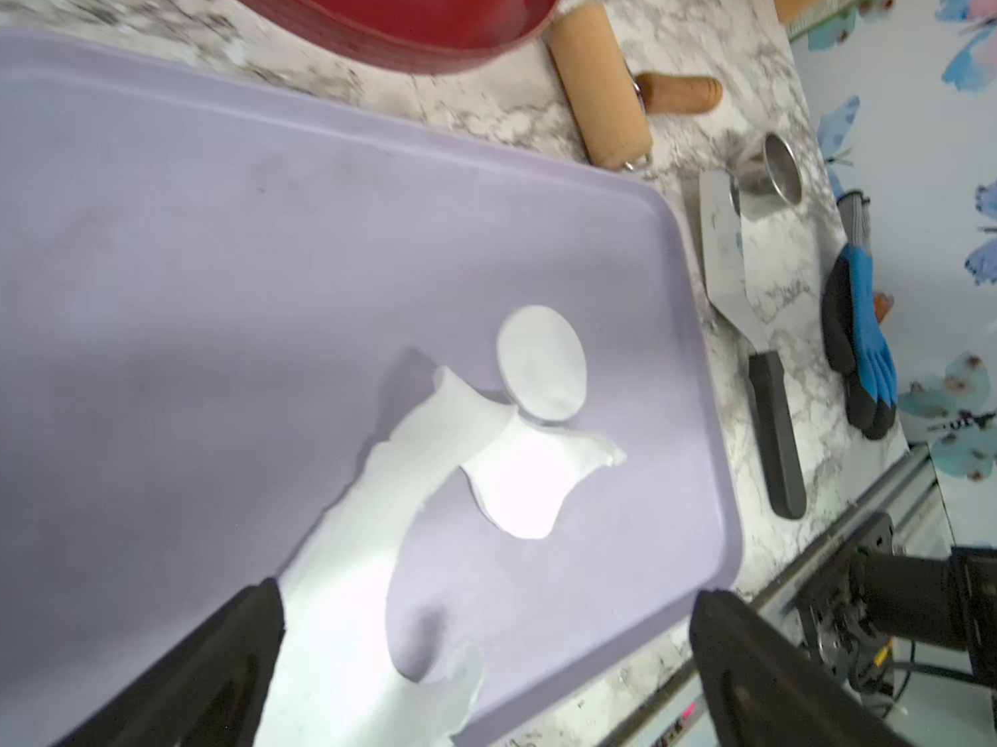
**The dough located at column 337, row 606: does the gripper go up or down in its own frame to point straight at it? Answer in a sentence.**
In the gripper's own frame, the vertical direction toward the dough located at column 337, row 606 is down.

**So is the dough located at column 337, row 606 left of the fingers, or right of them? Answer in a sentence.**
To grasp the dough located at column 337, row 606, the jaws have to slide left.

